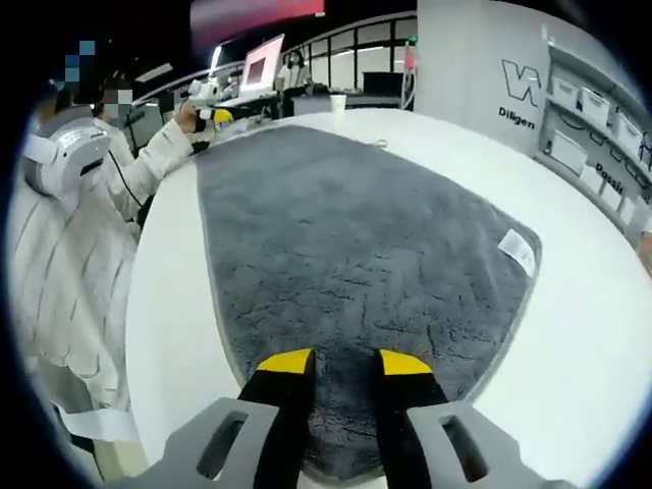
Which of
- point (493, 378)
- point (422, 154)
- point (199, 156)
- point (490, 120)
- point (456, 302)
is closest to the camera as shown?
point (493, 378)

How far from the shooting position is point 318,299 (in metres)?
0.150

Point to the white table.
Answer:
[571,336]

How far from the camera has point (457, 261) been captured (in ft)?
0.561

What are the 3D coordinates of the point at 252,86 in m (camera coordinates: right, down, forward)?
(-0.348, -0.685, 0.633)

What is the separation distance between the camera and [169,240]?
212 mm

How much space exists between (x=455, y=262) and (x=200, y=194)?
36.3 centimetres

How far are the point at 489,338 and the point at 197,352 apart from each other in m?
0.208

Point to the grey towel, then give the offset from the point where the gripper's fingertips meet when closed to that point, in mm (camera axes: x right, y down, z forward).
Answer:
(357, 255), offset (5, -54, 52)

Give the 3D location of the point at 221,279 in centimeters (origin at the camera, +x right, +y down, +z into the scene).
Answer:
(-9.9, 2.2, 16.5)

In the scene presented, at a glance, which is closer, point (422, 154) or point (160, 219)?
point (160, 219)

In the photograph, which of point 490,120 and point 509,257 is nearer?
point 509,257

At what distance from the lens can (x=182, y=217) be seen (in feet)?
0.815

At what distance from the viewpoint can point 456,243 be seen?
18.7 centimetres

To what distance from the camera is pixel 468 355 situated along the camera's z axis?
112 millimetres

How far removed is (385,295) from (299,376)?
8.9 cm

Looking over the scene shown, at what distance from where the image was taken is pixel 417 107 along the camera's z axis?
2.208 meters

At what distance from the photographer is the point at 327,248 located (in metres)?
0.188

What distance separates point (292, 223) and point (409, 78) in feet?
9.530
